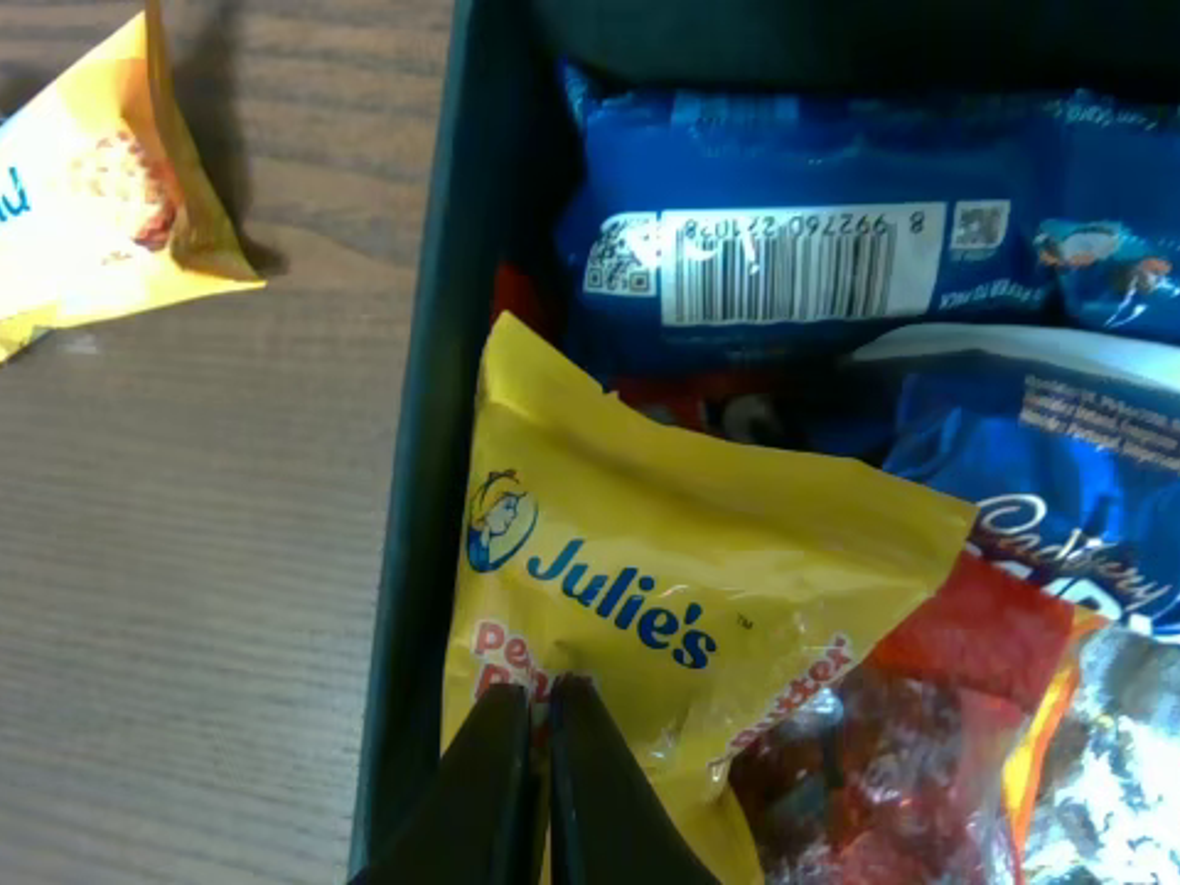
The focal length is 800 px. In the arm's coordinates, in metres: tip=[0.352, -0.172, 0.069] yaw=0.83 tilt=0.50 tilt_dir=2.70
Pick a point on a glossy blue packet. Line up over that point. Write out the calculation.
Glossy blue packet: at (1127, 446)
Going straight down, the gripper lands at: (587, 606)
Offset right in the image ≈ 0.077 m
Offset up in the image ≈ 0.035 m
Image right, in the arm's axes = (cos(yaw), sin(yaw)) = (cos(0.83), sin(0.83)) = (0.675, 0.738)
Image up, in the arm's axes = (-sin(yaw), cos(yaw)) = (-0.738, 0.675)
Move = offset right · image right + offset up · image up = 0.077 · (0.675, 0.738) + 0.035 · (-0.738, 0.675) = (0.026, 0.080) m
Goal = tip + move = (0.352, -0.172) + (0.026, 0.080) = (0.378, -0.092) m
Length of the move = √(0.026² + 0.080²) = 0.084 m
Lined up before moving (within 0.02 m)? 0.084 ≥ 0.02, so no
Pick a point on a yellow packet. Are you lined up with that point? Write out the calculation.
Yellow packet: at (82, 222)
Going straight down, the gripper lands at: (587, 606)
Offset right in the image ≈ -0.103 m
Offset up in the image ≈ 0.080 m
Image right, in the arm's axes = (cos(yaw), sin(yaw)) = (cos(0.83), sin(0.83)) = (0.675, 0.738)
Image up, in the arm's axes = (-sin(yaw), cos(yaw)) = (-0.738, 0.675)
Move = offset right · image right + offset up · image up = -0.103 · (0.675, 0.738) + 0.080 · (-0.738, 0.675) = (-0.129, -0.022) m
Goal = tip + move = (0.352, -0.172) + (-0.129, -0.022) = (0.223, -0.194) m
Length of the move = √((-0.129)² + (-0.022)²) = 0.131 m
Lined up (within 0.02 m)? 0.131 ≥ 0.02, so no
